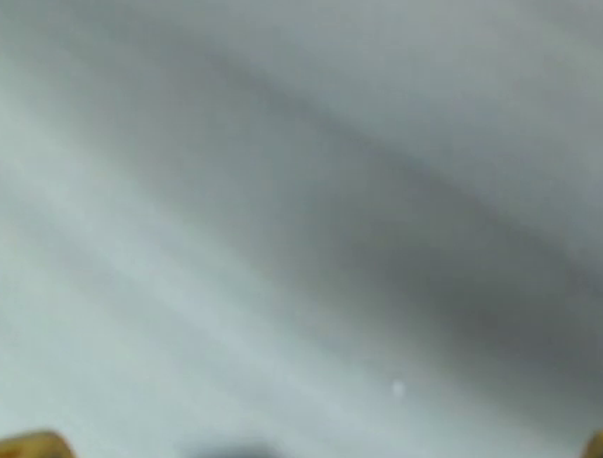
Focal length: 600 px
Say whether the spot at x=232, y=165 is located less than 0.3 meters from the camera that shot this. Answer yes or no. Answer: yes
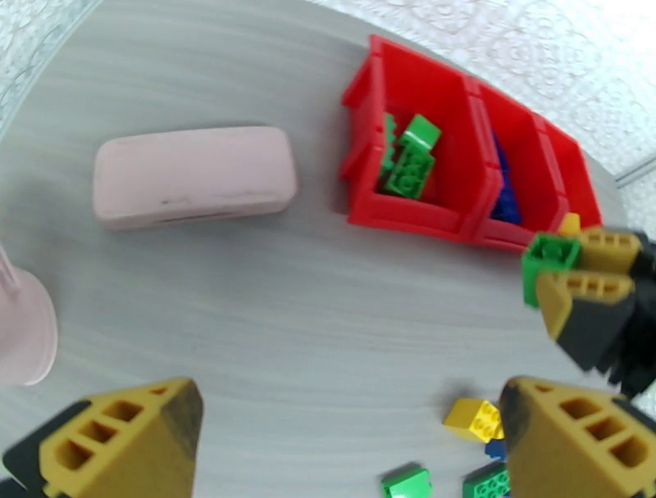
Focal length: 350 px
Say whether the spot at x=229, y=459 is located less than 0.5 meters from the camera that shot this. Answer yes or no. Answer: yes
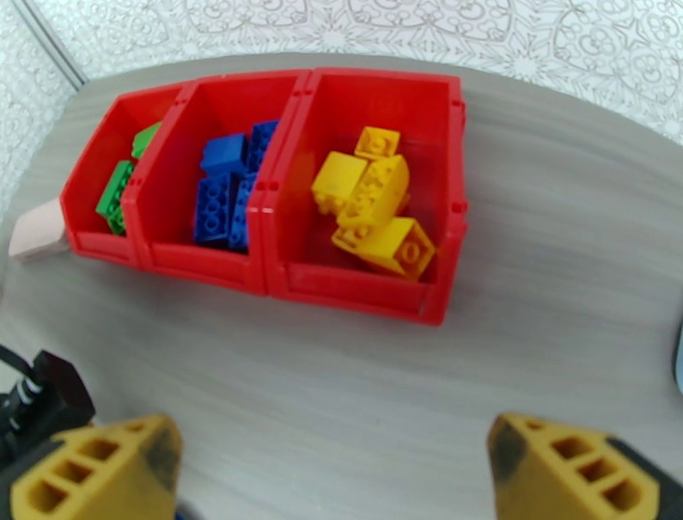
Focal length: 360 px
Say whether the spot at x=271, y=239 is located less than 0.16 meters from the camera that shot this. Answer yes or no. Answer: no
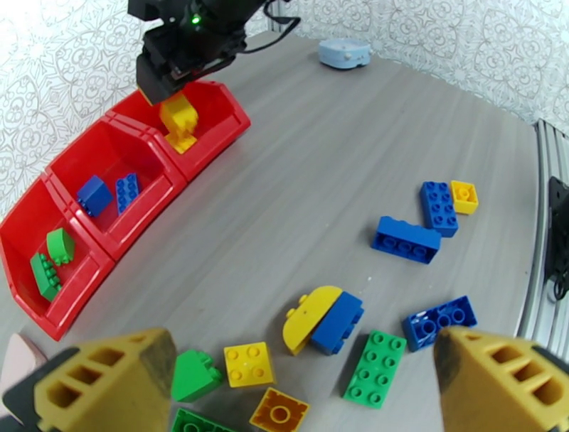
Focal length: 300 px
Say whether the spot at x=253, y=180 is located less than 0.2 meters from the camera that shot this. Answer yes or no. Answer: no
